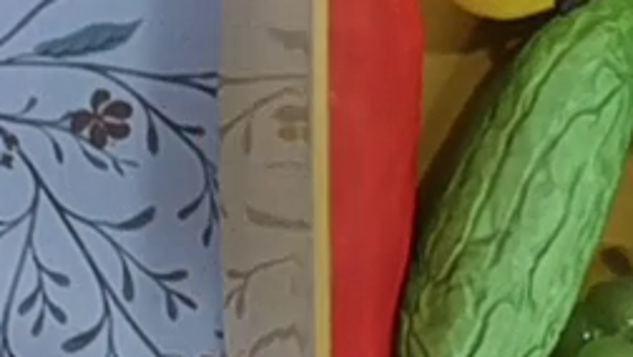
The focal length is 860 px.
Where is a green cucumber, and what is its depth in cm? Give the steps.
Pixel: (511, 237)
Edges: (455, 172), (602, 230)
Size in pixels = √((602 − 455)² + (230 − 172)²) = 158 px
Physical size ≈ 3.7 cm
Distance from the camera = focal length × physical size ÷ size in pixels = 860 × 3.7 ÷ 158 = 20.1 cm
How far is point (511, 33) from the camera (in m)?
0.220
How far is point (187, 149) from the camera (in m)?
0.225
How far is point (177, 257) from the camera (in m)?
0.221
